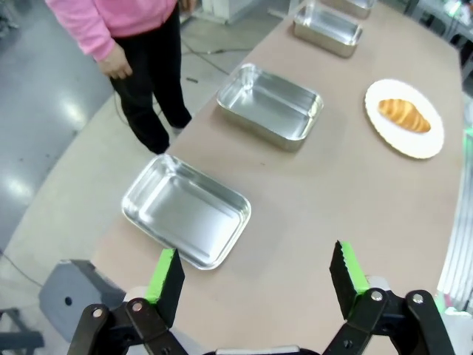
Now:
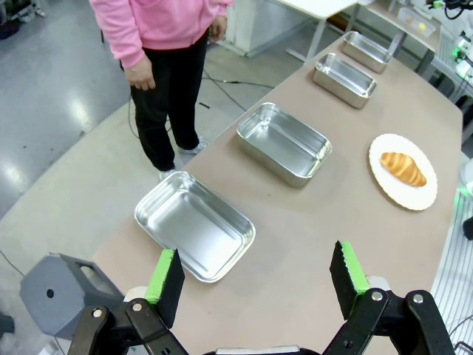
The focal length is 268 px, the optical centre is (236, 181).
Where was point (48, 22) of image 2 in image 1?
[23, 32]
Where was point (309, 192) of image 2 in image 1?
[305, 154]
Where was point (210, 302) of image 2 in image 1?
[216, 288]
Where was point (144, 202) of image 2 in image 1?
[131, 194]
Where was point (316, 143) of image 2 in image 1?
[306, 99]
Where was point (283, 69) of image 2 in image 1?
[267, 30]
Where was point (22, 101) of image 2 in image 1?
[11, 115]
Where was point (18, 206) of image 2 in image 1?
[26, 218]
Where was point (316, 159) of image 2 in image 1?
[309, 117]
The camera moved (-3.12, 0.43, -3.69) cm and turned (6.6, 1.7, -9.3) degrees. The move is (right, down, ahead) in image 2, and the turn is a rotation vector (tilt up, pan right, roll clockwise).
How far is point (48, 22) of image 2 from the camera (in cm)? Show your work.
In image 1: (23, 32)
Lens distortion: too large to triangulate
Depth ~ 243.8 cm
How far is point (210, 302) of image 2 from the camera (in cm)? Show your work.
In image 1: (216, 288)
Lens distortion: too large to triangulate
Depth ~ 41.6 cm
